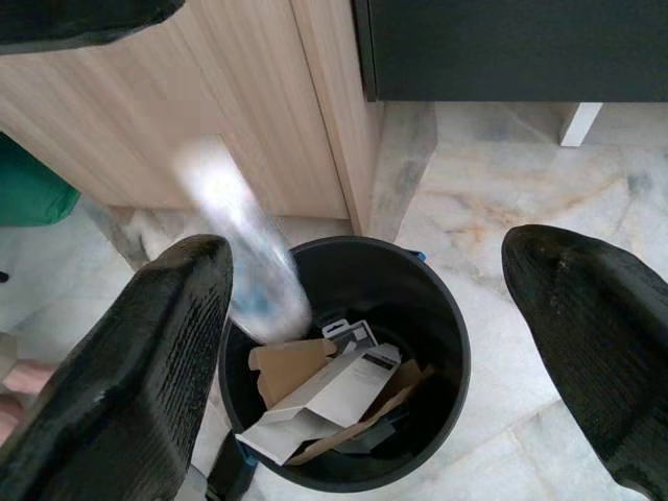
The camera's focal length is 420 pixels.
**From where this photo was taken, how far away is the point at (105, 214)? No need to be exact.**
Around 102 cm.

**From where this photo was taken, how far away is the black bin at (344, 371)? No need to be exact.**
Around 56 cm.

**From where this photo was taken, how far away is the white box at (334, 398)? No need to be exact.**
Around 51 cm.

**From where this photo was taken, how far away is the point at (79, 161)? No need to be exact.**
Around 79 cm.

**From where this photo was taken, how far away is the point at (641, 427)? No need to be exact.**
Around 6 cm.

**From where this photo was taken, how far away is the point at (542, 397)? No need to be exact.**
Around 67 cm.

